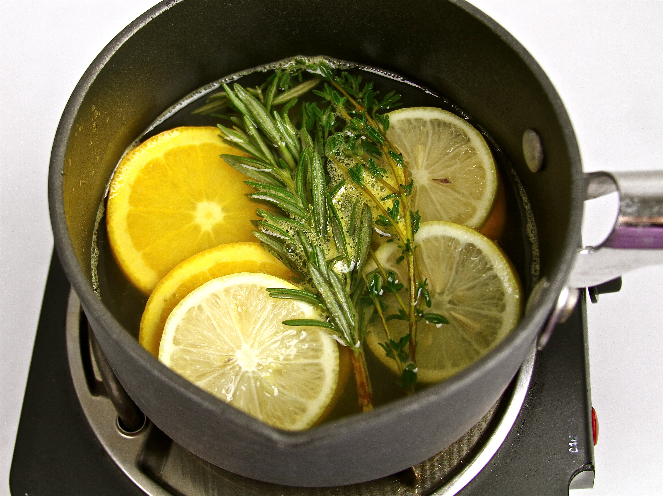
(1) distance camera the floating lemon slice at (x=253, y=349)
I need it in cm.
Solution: About 30.1 centimeters.
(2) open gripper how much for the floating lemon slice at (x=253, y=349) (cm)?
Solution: About 6.0 centimeters.
